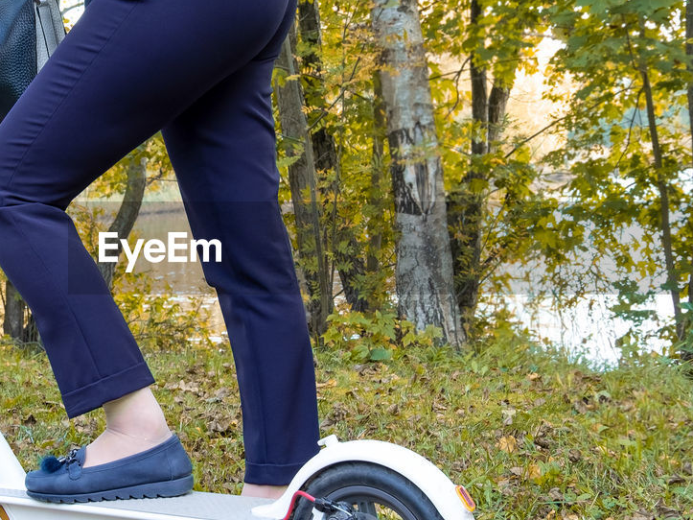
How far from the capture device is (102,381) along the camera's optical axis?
6.64 ft

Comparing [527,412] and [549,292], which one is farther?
[549,292]

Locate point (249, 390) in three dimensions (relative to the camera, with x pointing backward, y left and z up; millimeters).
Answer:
(-2107, 208, -278)

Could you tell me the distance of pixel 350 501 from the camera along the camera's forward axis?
6.34ft

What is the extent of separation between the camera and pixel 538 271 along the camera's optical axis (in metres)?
11.0

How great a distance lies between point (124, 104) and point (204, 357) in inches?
146

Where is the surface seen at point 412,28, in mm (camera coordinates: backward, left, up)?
(-5840, -384, 1360)

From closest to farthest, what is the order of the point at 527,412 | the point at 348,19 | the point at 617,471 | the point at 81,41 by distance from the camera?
the point at 81,41
the point at 617,471
the point at 527,412
the point at 348,19

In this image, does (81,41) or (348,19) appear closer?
(81,41)

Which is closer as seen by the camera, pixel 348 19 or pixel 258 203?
pixel 258 203

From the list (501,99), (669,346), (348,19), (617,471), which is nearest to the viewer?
(617,471)

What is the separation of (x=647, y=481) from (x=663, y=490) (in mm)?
71

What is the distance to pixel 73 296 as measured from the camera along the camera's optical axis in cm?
202

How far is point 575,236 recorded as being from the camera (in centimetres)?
969

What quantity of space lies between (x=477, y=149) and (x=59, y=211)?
8.90m

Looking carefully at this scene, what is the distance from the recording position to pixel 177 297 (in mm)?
12027

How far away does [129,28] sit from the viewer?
6.12 ft

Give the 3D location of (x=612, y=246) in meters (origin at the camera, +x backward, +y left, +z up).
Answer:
(-10.19, -2.65, 0.14)

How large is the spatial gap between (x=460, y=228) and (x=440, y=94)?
1.84 metres

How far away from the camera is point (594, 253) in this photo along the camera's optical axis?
1024cm

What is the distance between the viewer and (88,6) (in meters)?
1.97

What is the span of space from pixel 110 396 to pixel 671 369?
3051mm

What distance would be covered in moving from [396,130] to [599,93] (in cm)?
402
